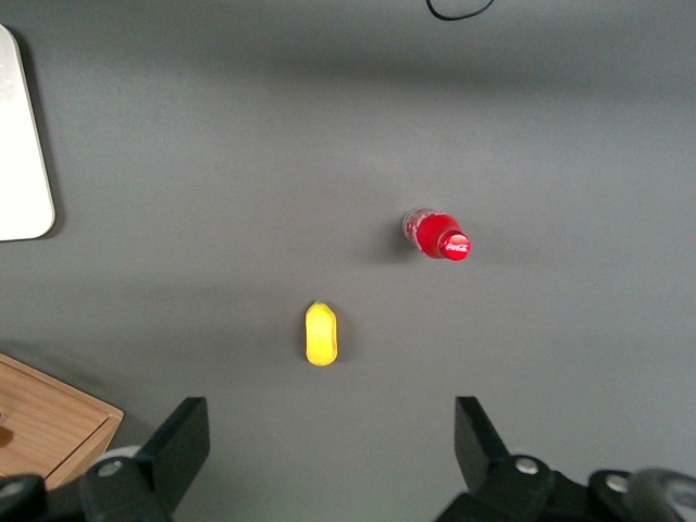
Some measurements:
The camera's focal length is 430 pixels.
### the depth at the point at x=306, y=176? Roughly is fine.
58 cm

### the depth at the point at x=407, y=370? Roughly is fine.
65 cm

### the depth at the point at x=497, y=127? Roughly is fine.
58 cm

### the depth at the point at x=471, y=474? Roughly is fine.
12 cm

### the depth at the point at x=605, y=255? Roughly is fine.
63 cm

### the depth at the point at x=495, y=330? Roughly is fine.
64 cm

